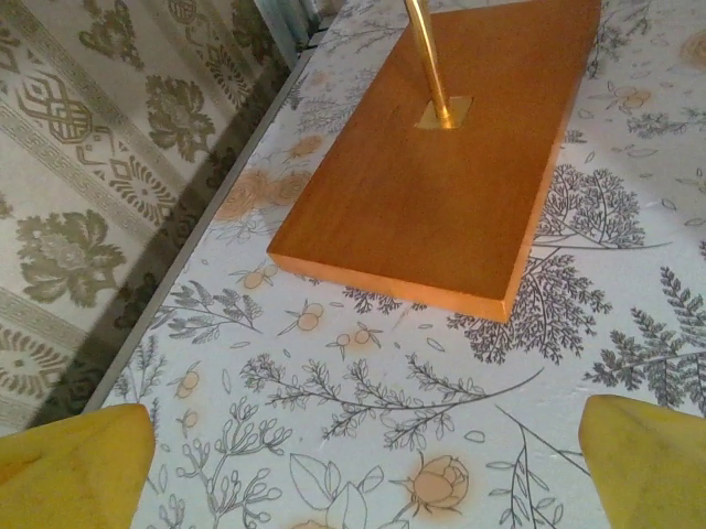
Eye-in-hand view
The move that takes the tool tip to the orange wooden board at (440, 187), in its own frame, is 4 centimetres right, 2 centimetres up and 13 centimetres forward.
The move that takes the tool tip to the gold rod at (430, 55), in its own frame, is 3 centimetres right, 7 centimetres up and 16 centimetres forward.
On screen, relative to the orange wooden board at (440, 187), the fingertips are lower.
